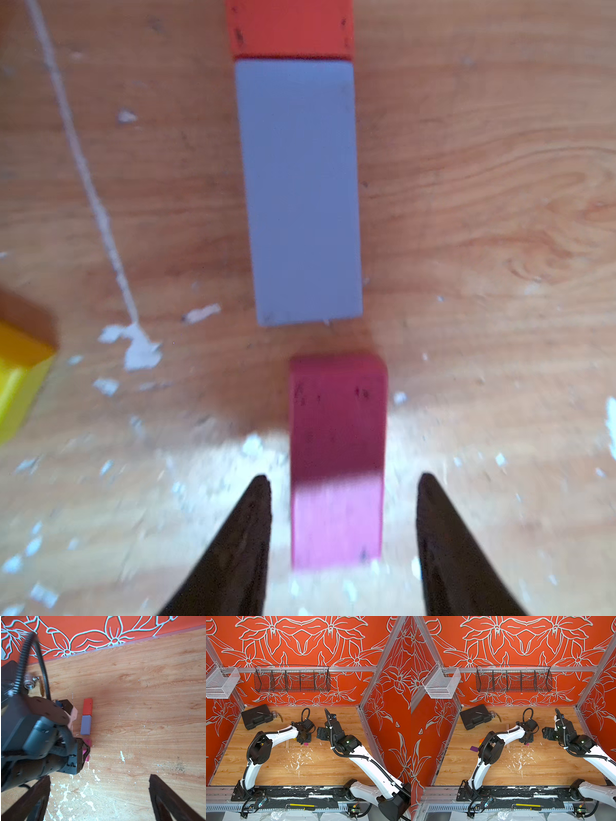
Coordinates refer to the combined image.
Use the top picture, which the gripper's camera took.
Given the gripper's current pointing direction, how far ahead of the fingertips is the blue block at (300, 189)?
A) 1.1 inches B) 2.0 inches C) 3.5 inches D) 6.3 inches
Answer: A
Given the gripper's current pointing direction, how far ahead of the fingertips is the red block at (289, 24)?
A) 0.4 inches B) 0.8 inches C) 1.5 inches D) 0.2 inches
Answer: C
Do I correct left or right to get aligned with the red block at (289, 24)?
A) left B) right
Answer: A
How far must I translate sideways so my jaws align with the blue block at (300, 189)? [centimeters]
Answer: 1.1 centimeters to the left
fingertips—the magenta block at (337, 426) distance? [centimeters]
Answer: 1.7 centimeters
